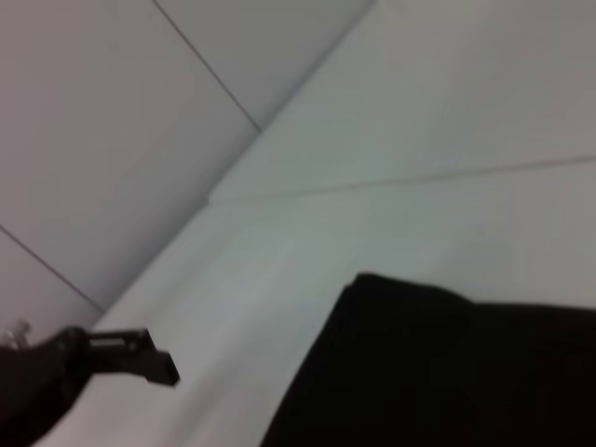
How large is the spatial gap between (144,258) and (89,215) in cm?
10.6

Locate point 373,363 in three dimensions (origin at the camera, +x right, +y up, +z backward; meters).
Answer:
(0.045, -0.088, -0.359)

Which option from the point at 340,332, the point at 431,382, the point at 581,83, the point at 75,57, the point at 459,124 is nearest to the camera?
the point at 431,382

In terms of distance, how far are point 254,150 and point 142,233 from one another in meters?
0.221

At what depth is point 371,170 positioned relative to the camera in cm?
61.2

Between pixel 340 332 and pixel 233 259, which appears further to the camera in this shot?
pixel 233 259

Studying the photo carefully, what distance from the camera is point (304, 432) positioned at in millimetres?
348

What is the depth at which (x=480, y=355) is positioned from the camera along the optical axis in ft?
1.046

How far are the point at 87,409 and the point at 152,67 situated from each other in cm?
51.3

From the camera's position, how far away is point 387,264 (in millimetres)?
469

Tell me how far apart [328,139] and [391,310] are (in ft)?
1.357

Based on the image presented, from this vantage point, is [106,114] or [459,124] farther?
[106,114]

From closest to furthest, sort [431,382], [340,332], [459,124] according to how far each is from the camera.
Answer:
[431,382] < [340,332] < [459,124]

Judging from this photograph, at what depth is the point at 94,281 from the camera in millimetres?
846

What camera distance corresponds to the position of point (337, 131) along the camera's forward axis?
756mm

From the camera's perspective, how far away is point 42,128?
0.791 meters

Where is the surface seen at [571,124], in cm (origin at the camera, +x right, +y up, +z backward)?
(21.4, 8.1, -45.6)

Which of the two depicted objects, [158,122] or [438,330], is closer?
[438,330]

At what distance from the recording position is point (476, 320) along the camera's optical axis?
0.338m

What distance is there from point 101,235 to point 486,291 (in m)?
0.631

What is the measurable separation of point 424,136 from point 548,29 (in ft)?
0.566

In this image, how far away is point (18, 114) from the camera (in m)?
0.772

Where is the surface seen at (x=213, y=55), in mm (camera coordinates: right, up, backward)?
(-147, 279, -928)
